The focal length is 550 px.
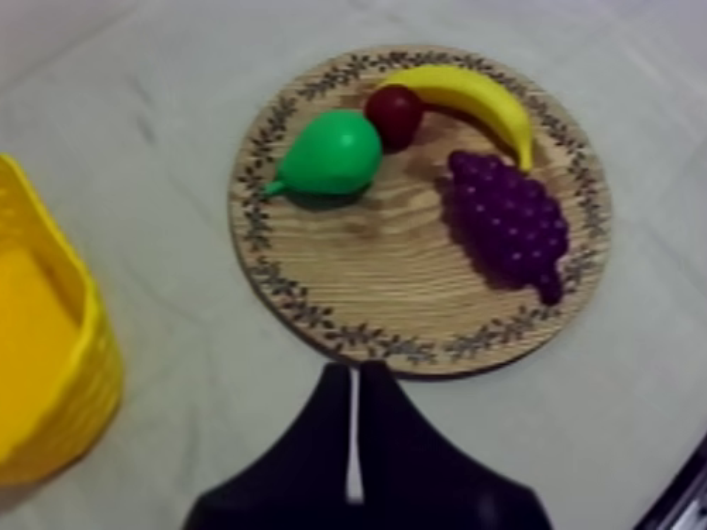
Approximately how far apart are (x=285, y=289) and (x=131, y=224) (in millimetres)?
153

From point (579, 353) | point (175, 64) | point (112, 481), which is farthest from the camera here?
point (175, 64)

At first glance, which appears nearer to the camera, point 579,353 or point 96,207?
point 579,353

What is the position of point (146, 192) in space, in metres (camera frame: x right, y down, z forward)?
(-0.183, -0.065, 0.455)

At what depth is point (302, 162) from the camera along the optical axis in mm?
416

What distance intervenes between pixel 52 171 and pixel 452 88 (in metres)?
0.39

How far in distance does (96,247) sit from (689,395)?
1.689 feet

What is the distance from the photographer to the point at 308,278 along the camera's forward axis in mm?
415

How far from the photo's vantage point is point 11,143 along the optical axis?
0.48 meters

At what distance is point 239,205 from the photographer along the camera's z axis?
438mm

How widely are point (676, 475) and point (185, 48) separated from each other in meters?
0.62

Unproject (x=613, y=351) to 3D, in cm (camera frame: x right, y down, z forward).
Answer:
(20.6, 6.8, 39.5)

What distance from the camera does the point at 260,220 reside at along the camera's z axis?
43.4cm

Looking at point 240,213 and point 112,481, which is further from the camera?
point 240,213

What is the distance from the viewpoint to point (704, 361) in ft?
1.28

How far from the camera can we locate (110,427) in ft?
1.21

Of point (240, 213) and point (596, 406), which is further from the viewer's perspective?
point (240, 213)

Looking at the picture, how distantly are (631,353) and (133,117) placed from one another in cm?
50.0

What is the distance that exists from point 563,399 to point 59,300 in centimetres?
40.9

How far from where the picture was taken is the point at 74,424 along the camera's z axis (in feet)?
1.00

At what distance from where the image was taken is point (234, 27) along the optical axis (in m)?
0.55

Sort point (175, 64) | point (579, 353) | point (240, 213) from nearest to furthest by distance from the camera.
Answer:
point (579, 353), point (240, 213), point (175, 64)

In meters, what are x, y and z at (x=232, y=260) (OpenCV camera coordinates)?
(-0.096, -0.004, 0.428)
